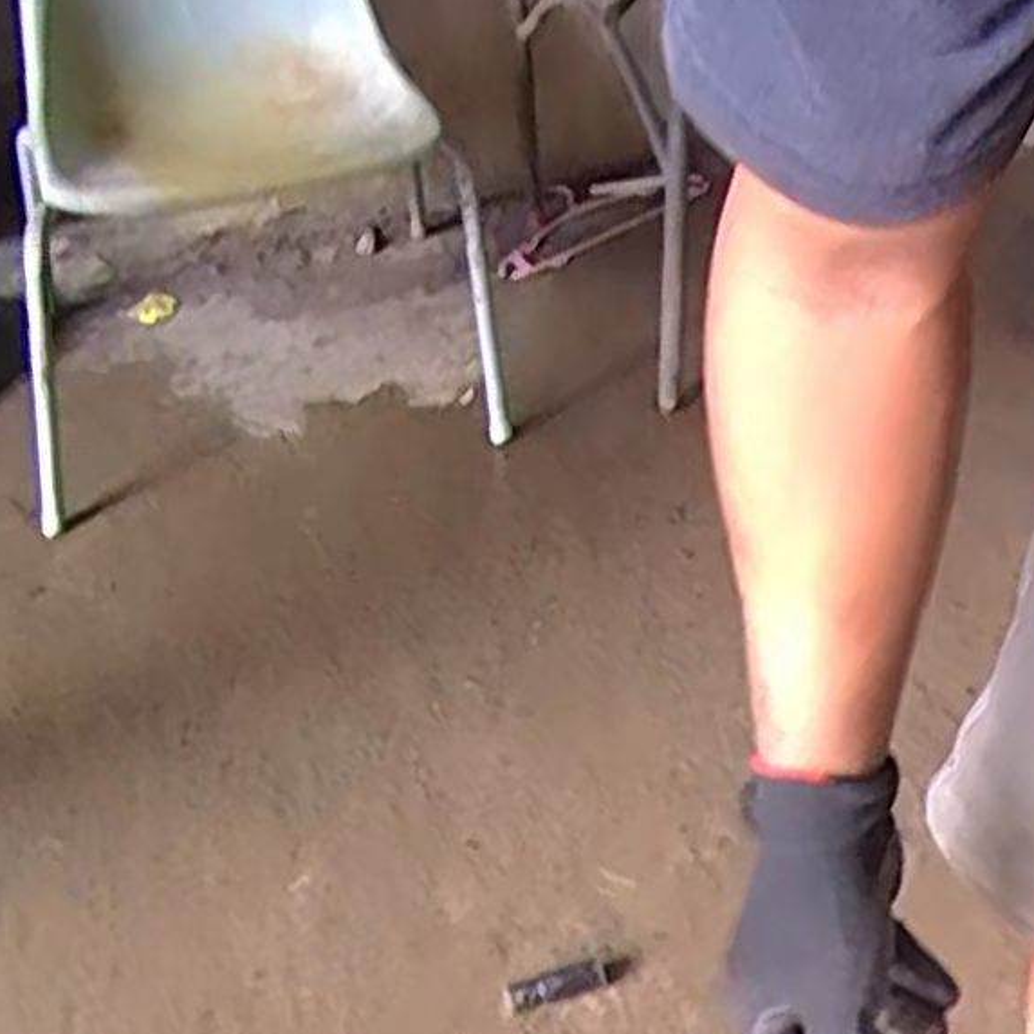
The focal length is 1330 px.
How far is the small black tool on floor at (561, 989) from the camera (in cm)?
104.0
